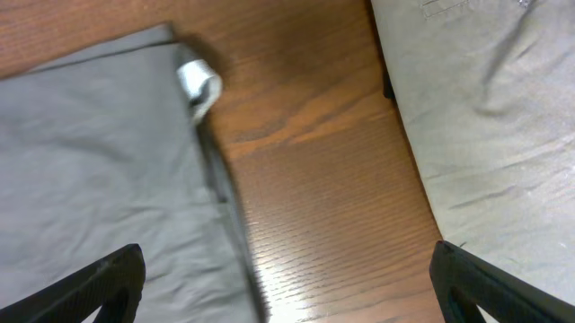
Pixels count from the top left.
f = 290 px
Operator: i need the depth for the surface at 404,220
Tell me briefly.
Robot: Estimated at 0.267 meters.
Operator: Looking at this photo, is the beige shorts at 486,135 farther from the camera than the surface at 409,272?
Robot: no
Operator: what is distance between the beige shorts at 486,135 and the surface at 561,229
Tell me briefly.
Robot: Just about 0.096 meters.
